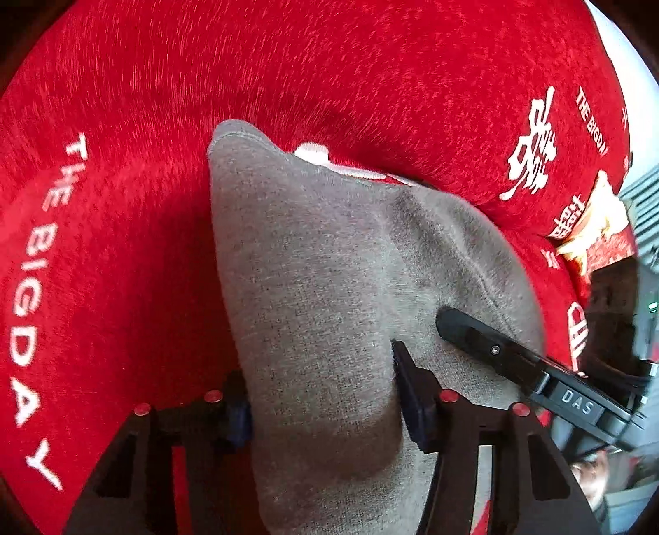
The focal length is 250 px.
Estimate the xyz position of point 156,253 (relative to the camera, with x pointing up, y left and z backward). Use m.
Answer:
(0.016, 0.105, -0.124)

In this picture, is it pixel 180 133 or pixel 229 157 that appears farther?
pixel 180 133

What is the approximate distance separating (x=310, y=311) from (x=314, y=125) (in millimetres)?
155

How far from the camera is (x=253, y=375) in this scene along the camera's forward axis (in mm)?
81

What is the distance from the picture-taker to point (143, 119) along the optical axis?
124mm

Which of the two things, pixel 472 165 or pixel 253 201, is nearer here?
pixel 253 201

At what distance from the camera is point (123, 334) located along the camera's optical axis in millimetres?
101

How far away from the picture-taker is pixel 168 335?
0.11 metres

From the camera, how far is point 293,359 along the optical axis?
3.21 inches

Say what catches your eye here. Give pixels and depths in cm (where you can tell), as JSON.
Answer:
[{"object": "red blanket", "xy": [124, 206]}, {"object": "grey garment", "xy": [330, 288], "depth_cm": 9.1}]

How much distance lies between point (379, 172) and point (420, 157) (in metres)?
0.04

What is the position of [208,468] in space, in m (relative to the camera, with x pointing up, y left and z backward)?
(-0.050, 0.033, -0.047)

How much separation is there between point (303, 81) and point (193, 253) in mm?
136

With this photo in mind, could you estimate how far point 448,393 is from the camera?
2.90 inches

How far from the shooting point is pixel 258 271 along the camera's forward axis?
8.7 cm

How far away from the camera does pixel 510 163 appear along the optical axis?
226mm

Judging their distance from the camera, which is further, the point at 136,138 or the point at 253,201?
the point at 136,138

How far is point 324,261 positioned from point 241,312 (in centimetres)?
3.6
